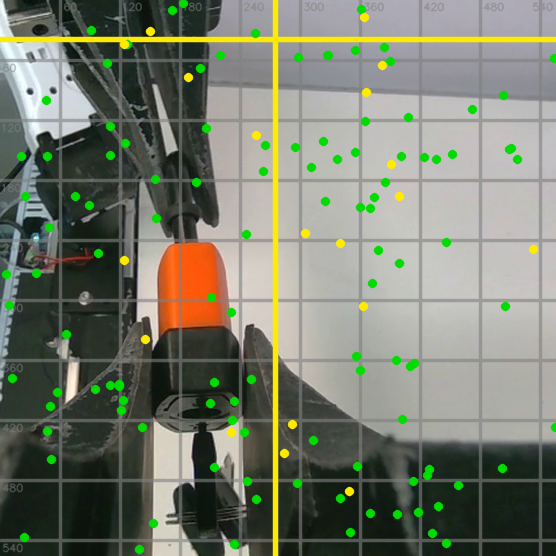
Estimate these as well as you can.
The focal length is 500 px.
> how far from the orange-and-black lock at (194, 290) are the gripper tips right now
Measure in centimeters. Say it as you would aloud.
three centimetres
